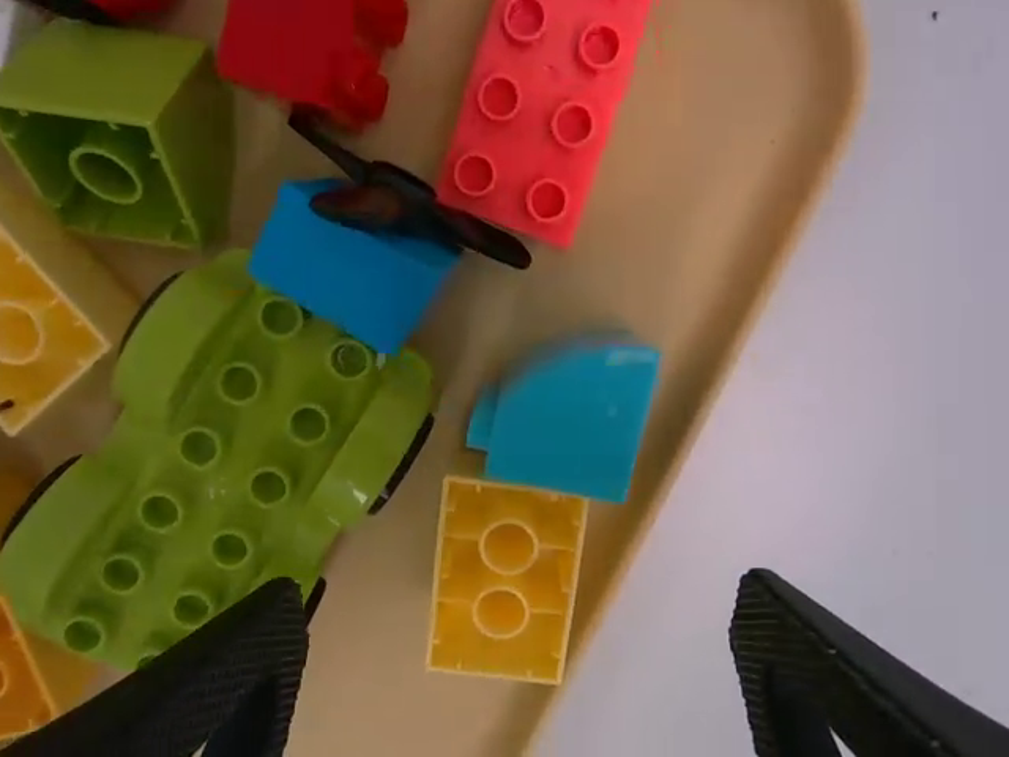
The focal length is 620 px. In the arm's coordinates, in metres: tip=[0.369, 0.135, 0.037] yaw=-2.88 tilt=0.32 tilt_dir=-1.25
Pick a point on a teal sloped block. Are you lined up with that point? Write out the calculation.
Teal sloped block: pixel (571, 420)
Where the gripper would land: (524, 513)
Offset right in the image: about 0.010 m
Offset up in the image: about 0.023 m
Image right, in the arm's axes = (cos(yaw), sin(yaw)) = (cos(-2.88), sin(-2.88)) = (-0.966, -0.259)
Image up, in the arm's axes = (-sin(yaw), cos(yaw)) = (0.259, -0.966)
Move = offset right * image right + offset up * image up = 0.010 * (-0.966, -0.259) + 0.023 * (0.259, -0.966) = (-0.004, -0.025) m
Goal = tip + move = (0.369, 0.135) + (-0.004, -0.025) = (0.365, 0.110) m
Length of the move = sqrt((-0.004)^2 + (-0.025)^2) = 0.025 m
Lined up (within 0.02 m)? 0.025 >= 0.02, so no
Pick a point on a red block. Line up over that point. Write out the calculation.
Red block: pixel (546, 111)
Where the gripper would land: (524, 513)
Offset right in the image: about 0.006 m
Offset up in the image: about 0.087 m
Image right, in the arm's axes = (cos(yaw), sin(yaw)) = (cos(-2.88), sin(-2.88)) = (-0.966, -0.259)
Image up, in the arm's axes = (-sin(yaw), cos(yaw)) = (0.259, -0.966)
Move = offset right * image right + offset up * image up = 0.006 * (-0.966, -0.259) + 0.087 * (0.259, -0.966) = (0.017, -0.086) m
Goal = tip + move = (0.369, 0.135) + (0.017, -0.086) = (0.386, 0.049) m
Length of the move = sqrt(0.017^2 + (-0.086)^2) = 0.088 m
Lined up already (within 0.02 m)? 0.088 >= 0.02, so no
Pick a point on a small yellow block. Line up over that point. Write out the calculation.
Small yellow block: pixel (506, 581)
Where the gripper would land: (524, 513)
Offset right in the image: about -0.004 m
Offset up in the image: about -0.018 m
Image right, in the arm's axes = (cos(yaw), sin(yaw)) = (cos(-2.88), sin(-2.88)) = (-0.966, -0.259)
Image up, in the arm's axes = (-sin(yaw), cos(yaw)) = (0.259, -0.966)
Move = offset right * image right + offset up * image up = -0.004 * (-0.966, -0.259) + (-0.018) * (0.259, -0.966) = (-0.001, 0.018) m
Goal = tip + move = (0.369, 0.135) + (-0.001, 0.018) = (0.368, 0.153) m
Length of the move = sqrt((-0.001)^2 + 0.018^2) = 0.018 m
Lined up already (within 0.02 m)? 0.018 < 0.02, so yes
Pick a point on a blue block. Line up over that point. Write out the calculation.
Blue block: pixel (352, 268)
Where the gripper would land: (524, 513)
Offset right in the image: about -0.031 m
Offset up in the image: about 0.053 m
Image right, in the arm's axes = (cos(yaw), sin(yaw)) = (cos(-2.88), sin(-2.88)) = (-0.966, -0.259)
Image up, in the arm's axes = (-sin(yaw), cos(yaw)) = (0.259, -0.966)
Move = offset right * image right + offset up * image up = -0.031 * (-0.966, -0.259) + 0.053 * (0.259, -0.966) = (0.044, -0.043) m
Goal = tip + move = (0.369, 0.135) + (0.044, -0.043) = (0.413, 0.092) m
Length of the move = sqrt(0.044^2 + (-0.043)^2) = 0.062 m
Lined up already (within 0.02 m)? 0.062 >= 0.02, so no
